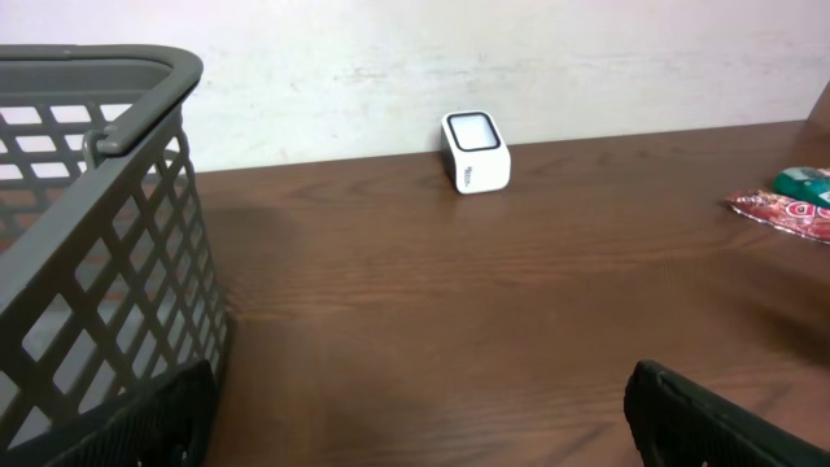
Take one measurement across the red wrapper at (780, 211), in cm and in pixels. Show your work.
True size ~ 4.6 cm
Edge pixels: (776, 227), (785, 196)
Apparent size = sqrt((785 - 776)**2 + (227 - 196)**2) = 32 px
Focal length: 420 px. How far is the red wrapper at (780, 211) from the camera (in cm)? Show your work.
Depth = focal length * true size / apparent size = 420 * 4.6 / 32 = 60.4 cm
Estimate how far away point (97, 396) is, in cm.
20.0
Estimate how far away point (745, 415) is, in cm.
6.6
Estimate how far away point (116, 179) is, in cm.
19.4
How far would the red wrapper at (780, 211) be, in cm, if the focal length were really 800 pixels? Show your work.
Depth = focal length * true size / apparent size = 800 * 4.6 / 32 = 115.0 cm
